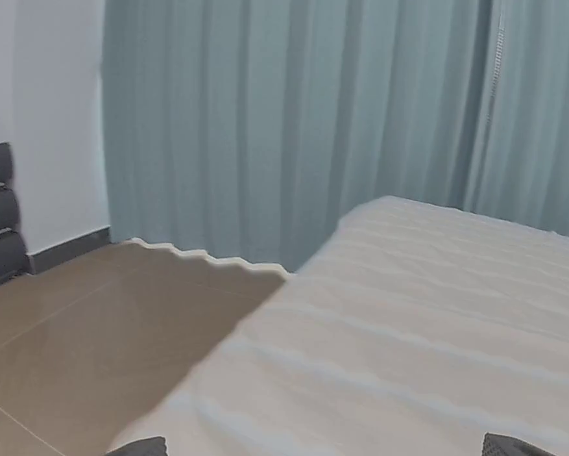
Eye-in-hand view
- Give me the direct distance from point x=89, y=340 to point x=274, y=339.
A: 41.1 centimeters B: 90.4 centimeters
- B
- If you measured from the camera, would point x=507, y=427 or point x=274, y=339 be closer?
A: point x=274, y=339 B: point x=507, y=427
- B
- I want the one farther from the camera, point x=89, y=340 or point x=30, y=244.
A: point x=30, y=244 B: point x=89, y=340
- A
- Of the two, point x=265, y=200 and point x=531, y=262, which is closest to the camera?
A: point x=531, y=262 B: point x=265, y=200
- A
